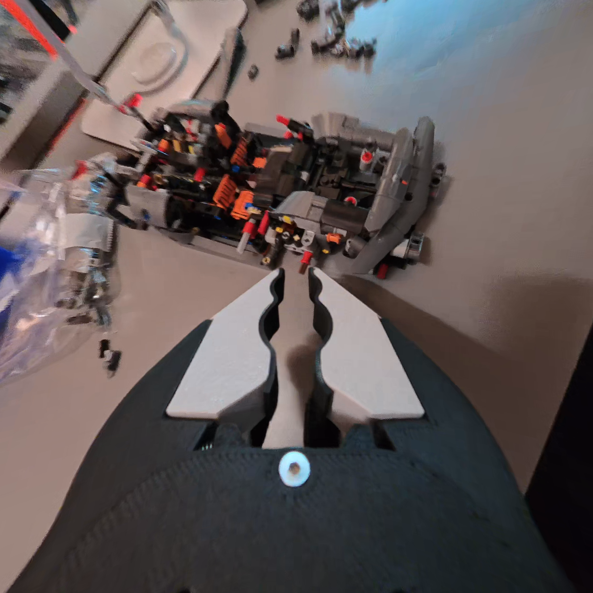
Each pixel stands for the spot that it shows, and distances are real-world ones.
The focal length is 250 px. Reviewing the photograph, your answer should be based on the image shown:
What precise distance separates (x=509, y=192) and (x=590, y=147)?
5.2 centimetres

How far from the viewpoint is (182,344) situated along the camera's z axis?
0.08 m

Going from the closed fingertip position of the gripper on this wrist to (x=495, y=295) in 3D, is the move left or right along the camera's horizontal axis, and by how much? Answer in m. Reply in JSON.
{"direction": "right", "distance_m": 0.119}

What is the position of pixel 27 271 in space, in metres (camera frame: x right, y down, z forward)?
(-0.266, -0.025, 0.246)

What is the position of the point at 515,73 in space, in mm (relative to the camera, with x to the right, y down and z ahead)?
(160, -163, 182)

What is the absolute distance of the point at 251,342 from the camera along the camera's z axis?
8.4 centimetres

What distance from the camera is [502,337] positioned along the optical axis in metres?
0.14

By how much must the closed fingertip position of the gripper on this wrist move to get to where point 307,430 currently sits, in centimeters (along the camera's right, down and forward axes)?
(0.7, 10.1, 0.7)

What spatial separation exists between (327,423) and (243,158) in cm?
20.4

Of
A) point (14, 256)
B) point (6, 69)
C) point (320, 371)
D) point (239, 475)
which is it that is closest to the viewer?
point (239, 475)

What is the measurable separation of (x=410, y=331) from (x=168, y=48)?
1.394ft

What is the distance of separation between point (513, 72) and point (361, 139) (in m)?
0.14

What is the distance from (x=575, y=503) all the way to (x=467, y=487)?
13.2cm

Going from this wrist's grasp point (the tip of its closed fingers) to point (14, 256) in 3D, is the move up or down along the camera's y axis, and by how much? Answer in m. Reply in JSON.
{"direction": "up", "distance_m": 0.026}

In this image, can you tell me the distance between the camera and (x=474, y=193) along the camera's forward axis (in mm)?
168

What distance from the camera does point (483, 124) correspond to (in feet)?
0.59

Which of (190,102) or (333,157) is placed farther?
(190,102)

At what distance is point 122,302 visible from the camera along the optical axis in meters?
0.23

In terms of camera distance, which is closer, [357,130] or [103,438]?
[103,438]

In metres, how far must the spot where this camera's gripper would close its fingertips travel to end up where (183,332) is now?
0.12

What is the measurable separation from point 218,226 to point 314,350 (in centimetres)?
12.5

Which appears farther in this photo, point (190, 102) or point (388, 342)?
point (190, 102)

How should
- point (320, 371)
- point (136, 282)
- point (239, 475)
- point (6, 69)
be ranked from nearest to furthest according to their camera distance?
1. point (239, 475)
2. point (320, 371)
3. point (136, 282)
4. point (6, 69)

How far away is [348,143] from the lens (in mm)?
154

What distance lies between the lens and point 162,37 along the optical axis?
1.069 feet

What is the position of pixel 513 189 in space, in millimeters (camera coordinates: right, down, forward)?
(141, -70, 162)

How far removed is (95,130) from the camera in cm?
31.9
